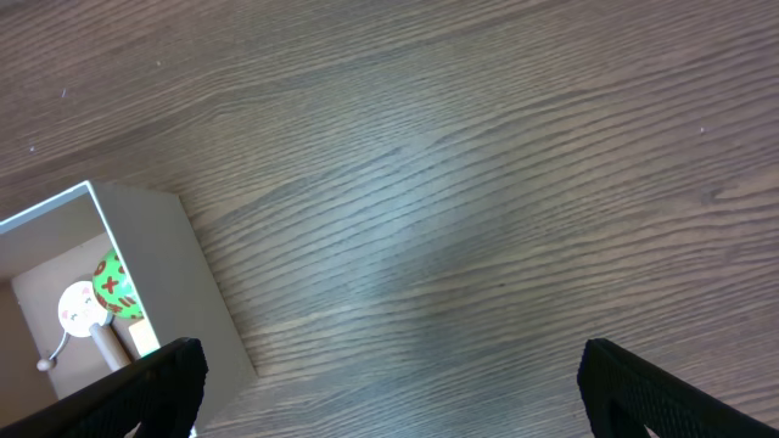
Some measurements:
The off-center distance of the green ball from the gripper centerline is 21 cm to the left.
